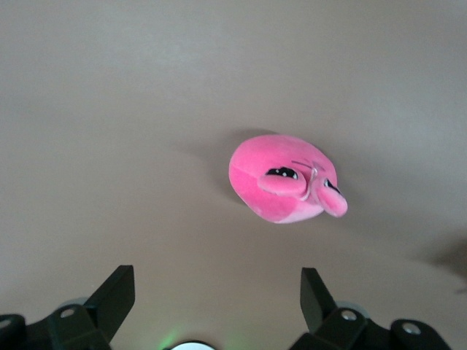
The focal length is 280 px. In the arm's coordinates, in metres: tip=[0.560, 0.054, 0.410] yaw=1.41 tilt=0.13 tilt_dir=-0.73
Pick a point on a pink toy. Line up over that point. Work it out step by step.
Pink toy: pixel (281, 175)
Where the gripper would land: (243, 176)
Gap right in the picture ≈ 0.056 m
Gap up in the picture ≈ 0.018 m
Picture right, in the arm's axes = (cos(yaw), sin(yaw)) = (cos(1.41), sin(1.41)) = (0.160, 0.987)
Picture up, in the arm's axes = (-sin(yaw), cos(yaw)) = (-0.987, 0.160)
Move = gap right × picture right + gap up × picture up = 0.056 × (0.160, 0.987) + 0.018 × (-0.987, 0.160) = (-0.009, 0.058) m
New position = tip + move = (0.560, 0.054) + (-0.009, 0.058) = (0.551, 0.112) m
Distance to move = √((-0.009)² + 0.058²) = 0.059 m
Lined up before moving (within 0.02 m)? 0.059 ≥ 0.02, so no
